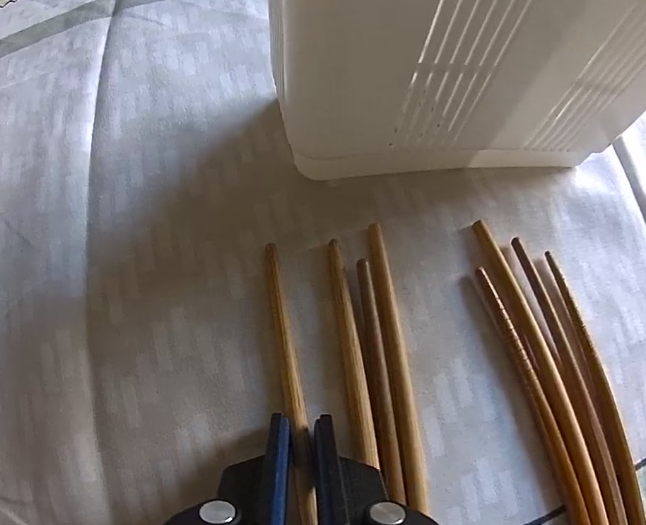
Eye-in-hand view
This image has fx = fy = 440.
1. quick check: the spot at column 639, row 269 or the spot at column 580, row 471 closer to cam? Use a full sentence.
Between the spot at column 639, row 269 and the spot at column 580, row 471, the lens is nearest to the spot at column 580, row 471.
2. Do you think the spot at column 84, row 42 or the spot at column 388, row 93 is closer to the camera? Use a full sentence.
The nearer to the camera, of the spot at column 84, row 42 and the spot at column 388, row 93, is the spot at column 388, row 93.
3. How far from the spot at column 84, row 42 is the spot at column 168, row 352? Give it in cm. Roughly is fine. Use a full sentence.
The actual distance between the spot at column 168, row 352 and the spot at column 84, row 42 is close to 17 cm.
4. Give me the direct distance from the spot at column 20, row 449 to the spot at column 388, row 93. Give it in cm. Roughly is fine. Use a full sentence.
The vector from the spot at column 20, row 449 to the spot at column 388, row 93 has a length of 16 cm.
